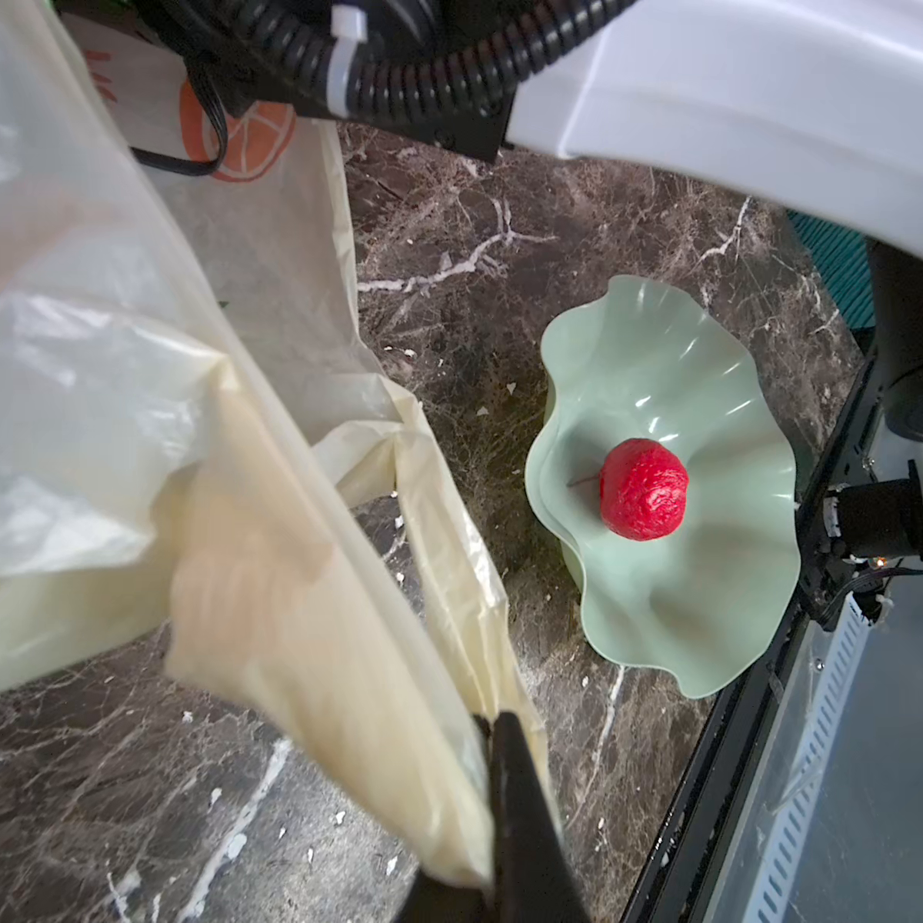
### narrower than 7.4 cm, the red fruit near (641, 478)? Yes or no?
yes

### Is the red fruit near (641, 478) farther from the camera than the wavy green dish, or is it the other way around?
the wavy green dish

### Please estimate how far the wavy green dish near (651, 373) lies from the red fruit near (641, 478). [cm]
approx. 9.6 cm

